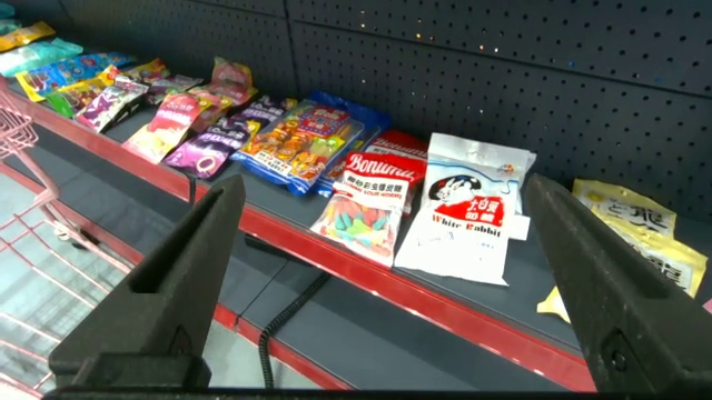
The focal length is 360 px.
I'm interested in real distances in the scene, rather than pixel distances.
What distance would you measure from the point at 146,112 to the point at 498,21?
2.303 feet

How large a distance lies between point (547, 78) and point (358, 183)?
307 mm

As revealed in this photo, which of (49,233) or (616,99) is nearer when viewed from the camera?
(616,99)

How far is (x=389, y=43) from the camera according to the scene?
60.1 centimetres

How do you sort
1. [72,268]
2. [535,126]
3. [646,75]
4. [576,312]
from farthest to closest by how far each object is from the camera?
1. [72,268]
2. [535,126]
3. [646,75]
4. [576,312]

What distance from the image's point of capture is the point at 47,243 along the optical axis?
45.75 inches

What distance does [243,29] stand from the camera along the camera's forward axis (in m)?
0.74

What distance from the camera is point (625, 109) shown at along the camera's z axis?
0.49m

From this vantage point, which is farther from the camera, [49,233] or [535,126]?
[49,233]

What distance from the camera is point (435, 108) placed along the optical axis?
635mm

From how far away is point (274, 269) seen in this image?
37.75 inches

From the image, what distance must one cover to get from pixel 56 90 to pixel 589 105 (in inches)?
40.77

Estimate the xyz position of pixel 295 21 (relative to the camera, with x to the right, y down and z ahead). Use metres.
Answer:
(-0.112, -0.329, 0.664)

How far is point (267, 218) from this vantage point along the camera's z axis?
1.811 ft

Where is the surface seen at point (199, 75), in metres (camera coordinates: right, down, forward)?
(-0.394, -0.319, 0.914)

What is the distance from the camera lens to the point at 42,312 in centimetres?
101.6

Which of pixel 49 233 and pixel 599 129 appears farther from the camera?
pixel 49 233

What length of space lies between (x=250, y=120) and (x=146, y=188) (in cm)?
66.5

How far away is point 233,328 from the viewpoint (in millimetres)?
902

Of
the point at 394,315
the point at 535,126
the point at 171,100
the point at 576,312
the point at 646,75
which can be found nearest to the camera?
the point at 576,312

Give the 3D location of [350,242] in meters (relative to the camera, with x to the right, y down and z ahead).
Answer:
(-0.008, 0.057, 0.503)

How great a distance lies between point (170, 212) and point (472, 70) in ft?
3.08

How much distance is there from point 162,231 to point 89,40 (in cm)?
61.2
